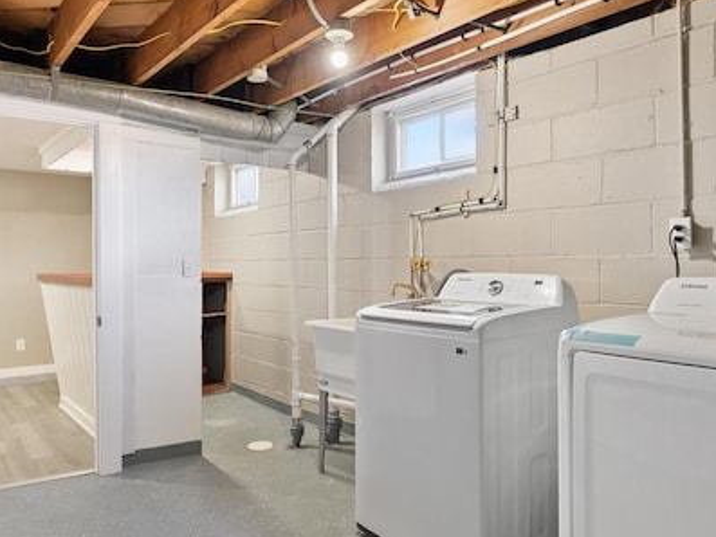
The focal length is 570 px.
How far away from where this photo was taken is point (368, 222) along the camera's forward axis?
351 cm

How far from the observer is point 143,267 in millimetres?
3220

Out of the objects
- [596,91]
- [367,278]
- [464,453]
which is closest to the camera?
[464,453]

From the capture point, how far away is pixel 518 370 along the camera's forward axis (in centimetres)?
206

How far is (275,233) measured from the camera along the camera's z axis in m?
4.36

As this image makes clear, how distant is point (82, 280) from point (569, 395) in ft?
10.4

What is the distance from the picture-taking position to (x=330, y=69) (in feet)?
9.56

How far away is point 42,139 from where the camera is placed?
4140mm

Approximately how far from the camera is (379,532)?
2294 millimetres

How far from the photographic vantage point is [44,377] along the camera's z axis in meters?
5.38

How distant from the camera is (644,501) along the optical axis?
148 centimetres

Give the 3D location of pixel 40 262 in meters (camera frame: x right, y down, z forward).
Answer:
(-3.03, -0.06, 5.41)

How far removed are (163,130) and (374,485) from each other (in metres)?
2.28

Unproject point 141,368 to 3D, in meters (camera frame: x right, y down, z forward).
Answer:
(-1.23, 0.57, 3.22)

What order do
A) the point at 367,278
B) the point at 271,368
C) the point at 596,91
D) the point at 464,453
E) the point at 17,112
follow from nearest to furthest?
the point at 464,453, the point at 596,91, the point at 17,112, the point at 367,278, the point at 271,368

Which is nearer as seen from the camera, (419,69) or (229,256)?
(419,69)

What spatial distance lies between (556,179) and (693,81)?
63cm

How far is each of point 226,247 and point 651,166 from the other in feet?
12.2

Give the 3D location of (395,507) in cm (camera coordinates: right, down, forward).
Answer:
(15, 93, 222)

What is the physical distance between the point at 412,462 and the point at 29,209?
15.7 ft

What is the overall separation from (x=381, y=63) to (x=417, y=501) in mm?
2157

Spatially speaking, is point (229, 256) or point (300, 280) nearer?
point (300, 280)

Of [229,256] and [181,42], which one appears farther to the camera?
[229,256]
